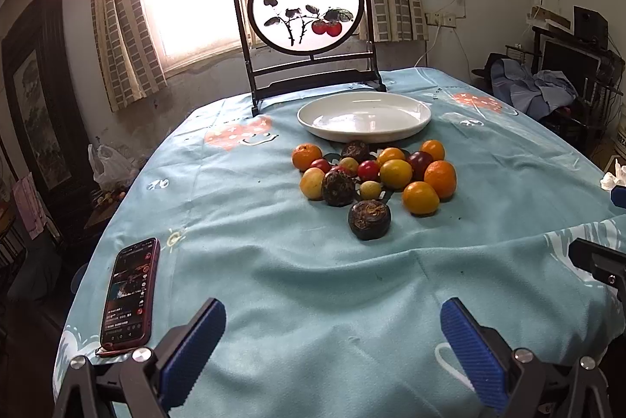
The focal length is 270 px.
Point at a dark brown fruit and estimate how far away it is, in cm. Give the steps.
Pixel: (369, 217)
Edge pixels: (348, 222), (391, 216)
Size in the image = √((391 - 348)² + (222 - 216)²) = 43 px
Real size ≈ 4.4 cm
Depth = focal length × real size / size in the image = 270 × 4.4 / 43 = 27.6 cm
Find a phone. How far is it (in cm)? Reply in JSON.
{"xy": [127, 316], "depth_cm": 21.2}
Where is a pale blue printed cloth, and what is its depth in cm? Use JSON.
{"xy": [333, 367], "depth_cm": 16.6}
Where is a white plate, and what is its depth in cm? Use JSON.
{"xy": [347, 116], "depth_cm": 51.8}
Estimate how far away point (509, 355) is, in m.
0.064
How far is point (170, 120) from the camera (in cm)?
115.7
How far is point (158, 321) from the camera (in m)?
0.220
